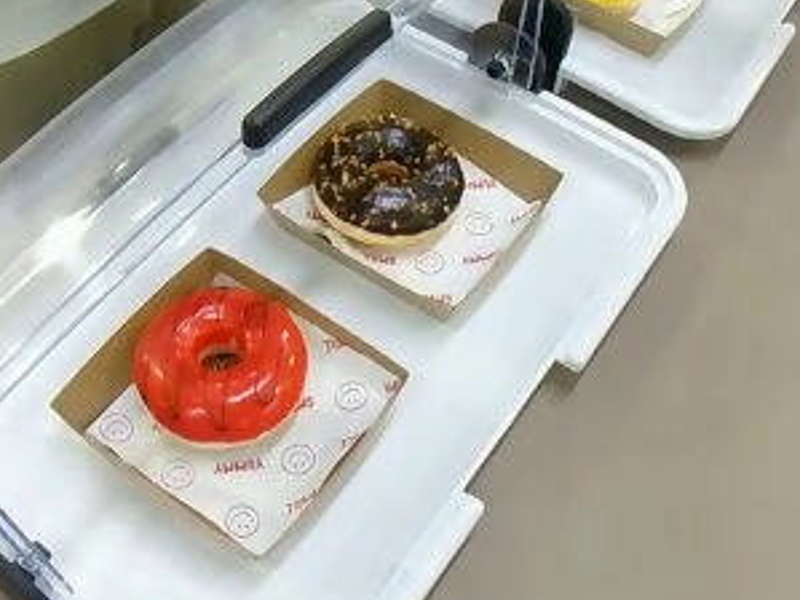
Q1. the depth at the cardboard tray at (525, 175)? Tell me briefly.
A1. 60.7 cm, roughly.

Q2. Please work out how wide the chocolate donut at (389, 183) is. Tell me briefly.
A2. Around 8.8 cm, I'd say.

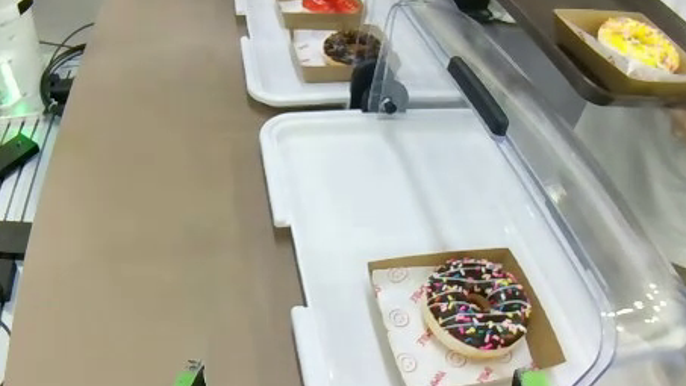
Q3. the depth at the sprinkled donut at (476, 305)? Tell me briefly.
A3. 44.0 cm, roughly.

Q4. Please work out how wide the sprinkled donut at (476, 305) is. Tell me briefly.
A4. Around 9.2 cm, I'd say.

